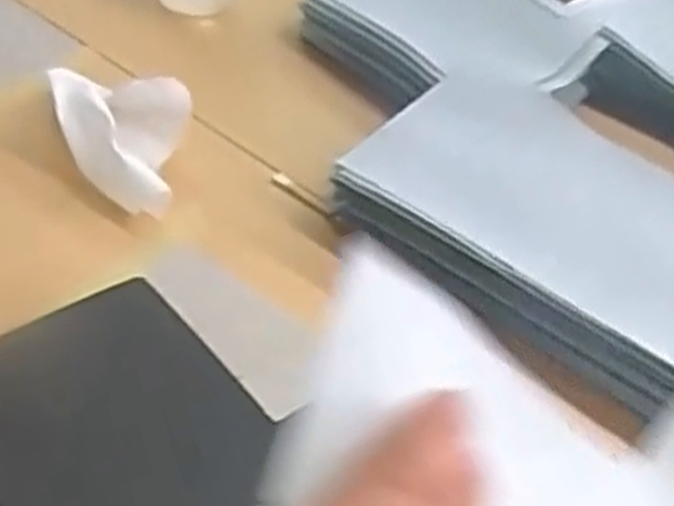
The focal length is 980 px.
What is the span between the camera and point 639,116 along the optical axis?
787mm

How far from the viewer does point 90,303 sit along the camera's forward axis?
21.12 inches

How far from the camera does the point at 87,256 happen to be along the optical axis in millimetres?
557

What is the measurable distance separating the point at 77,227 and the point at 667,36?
1.601 feet

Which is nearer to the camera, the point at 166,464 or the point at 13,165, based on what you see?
the point at 166,464

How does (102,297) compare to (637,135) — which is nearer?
(102,297)

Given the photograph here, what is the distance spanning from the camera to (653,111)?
0.782 meters

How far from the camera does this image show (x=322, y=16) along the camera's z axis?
0.763 metres

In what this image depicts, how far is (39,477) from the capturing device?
492 mm

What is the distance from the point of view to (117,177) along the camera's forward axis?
0.589 metres

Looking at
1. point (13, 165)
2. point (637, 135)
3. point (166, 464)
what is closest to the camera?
point (166, 464)

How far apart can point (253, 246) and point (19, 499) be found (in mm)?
214

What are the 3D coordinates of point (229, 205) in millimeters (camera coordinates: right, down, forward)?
(-70, -31, 631)

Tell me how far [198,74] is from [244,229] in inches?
7.65

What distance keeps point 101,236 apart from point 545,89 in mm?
337

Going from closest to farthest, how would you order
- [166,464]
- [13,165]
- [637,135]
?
[166,464] → [13,165] → [637,135]

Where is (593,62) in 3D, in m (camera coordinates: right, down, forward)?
(0.182, -0.140, 0.773)

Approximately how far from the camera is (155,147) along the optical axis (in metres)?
0.625

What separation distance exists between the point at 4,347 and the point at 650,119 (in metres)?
0.512

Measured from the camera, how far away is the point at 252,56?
0.774 metres

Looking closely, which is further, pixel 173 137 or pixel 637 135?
pixel 637 135

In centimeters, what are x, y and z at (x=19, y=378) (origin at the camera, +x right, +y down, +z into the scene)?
(-16.6, 6.6, 49.7)

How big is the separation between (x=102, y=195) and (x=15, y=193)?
5.5 centimetres
